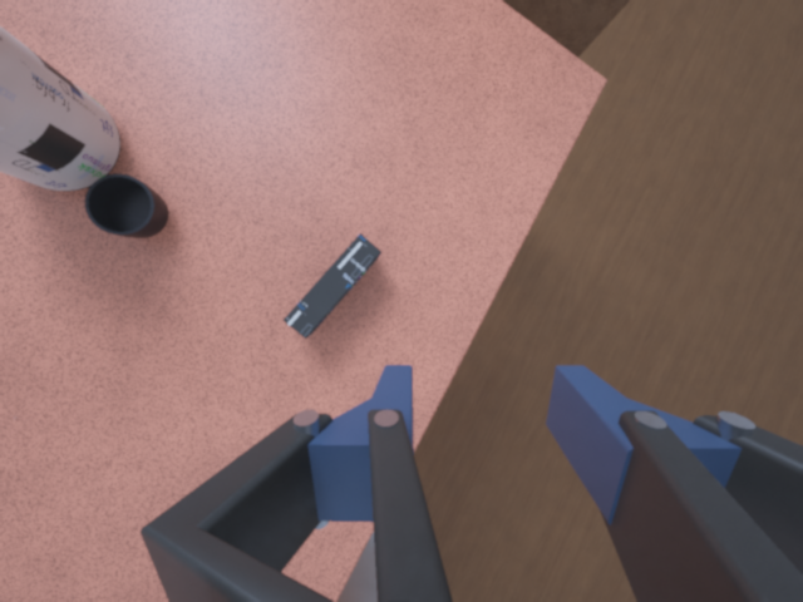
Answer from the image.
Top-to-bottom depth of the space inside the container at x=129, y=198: 16 mm
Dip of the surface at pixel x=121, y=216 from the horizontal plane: 0°
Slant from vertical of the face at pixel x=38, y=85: 0°
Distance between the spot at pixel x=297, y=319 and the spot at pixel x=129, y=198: 156 mm
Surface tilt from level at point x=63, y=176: 90°
